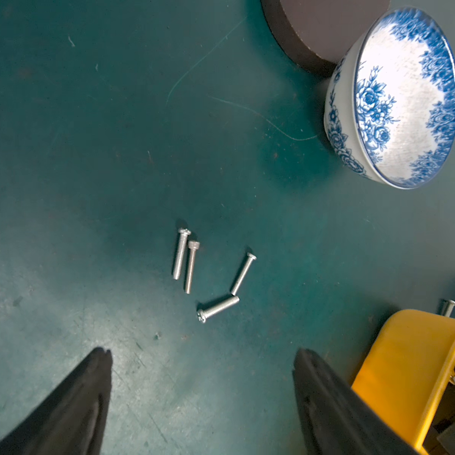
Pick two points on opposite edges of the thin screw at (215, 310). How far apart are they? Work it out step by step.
True span ≈ 3.3 cm
Edge pixels: (198, 318), (238, 301)
Apparent span = √((238 − 198)² + (318 − 301)²) = 43 px
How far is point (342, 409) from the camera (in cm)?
6.6
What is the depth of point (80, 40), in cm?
15.5
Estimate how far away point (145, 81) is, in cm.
16.9
